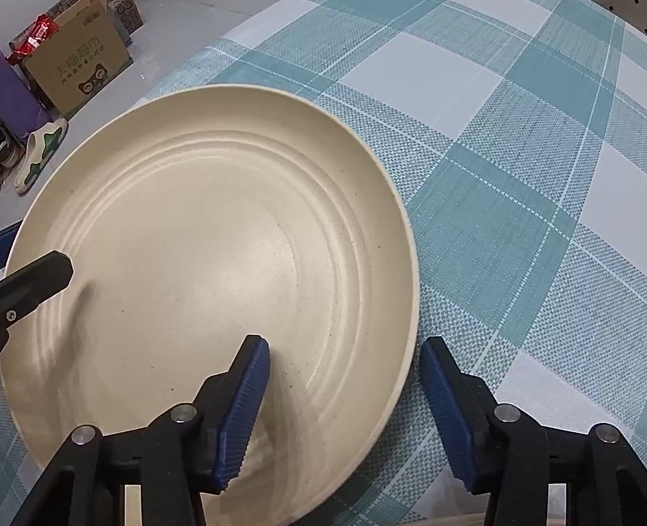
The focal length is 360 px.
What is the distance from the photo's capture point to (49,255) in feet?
0.418

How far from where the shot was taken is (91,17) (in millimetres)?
722

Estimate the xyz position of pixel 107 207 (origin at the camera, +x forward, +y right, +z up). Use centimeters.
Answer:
(16.1, -11.4, 2.8)

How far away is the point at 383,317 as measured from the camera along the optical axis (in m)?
0.116

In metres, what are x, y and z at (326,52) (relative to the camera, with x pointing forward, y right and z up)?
(0.200, 0.001, 0.134)

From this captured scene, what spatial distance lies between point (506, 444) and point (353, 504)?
74mm

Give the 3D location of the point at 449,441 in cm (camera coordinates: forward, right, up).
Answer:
(8.1, 3.2, -4.7)

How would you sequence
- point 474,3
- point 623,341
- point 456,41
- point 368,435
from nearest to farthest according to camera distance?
point 368,435
point 623,341
point 456,41
point 474,3

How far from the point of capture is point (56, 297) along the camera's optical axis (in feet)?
0.480

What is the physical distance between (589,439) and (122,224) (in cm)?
19.9

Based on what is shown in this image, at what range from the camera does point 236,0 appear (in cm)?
106.5

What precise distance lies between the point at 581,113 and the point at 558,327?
14.2cm

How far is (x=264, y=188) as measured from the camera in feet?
0.502

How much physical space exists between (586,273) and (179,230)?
188 mm

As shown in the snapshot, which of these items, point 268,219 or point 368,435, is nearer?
point 368,435

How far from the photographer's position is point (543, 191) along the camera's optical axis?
149mm

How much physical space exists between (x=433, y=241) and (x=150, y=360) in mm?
130

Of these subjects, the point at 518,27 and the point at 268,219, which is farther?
the point at 518,27

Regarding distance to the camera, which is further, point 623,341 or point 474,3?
point 474,3

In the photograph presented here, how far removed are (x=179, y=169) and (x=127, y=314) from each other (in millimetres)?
74

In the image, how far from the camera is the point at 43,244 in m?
0.151

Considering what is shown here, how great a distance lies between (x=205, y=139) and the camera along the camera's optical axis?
16.4 cm

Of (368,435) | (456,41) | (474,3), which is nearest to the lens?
(368,435)
